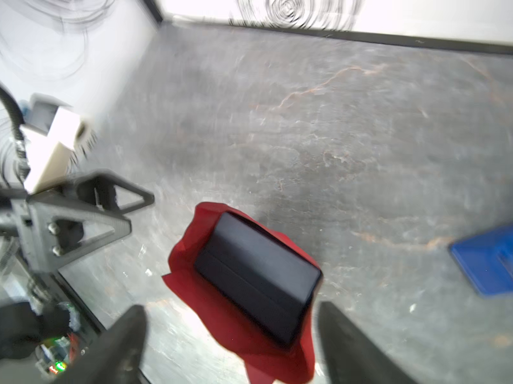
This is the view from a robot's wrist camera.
Must the jaws be moved left so they line up with the gift box at (x=256, y=279)?
no

How far away along the pointing direction is the gift box at (x=256, y=279) from the gripper fingertips in mm? Answer in a sentence.
Depth-wise, along the approach, the gift box at (x=256, y=279) lies in front of the fingers by 108 mm.

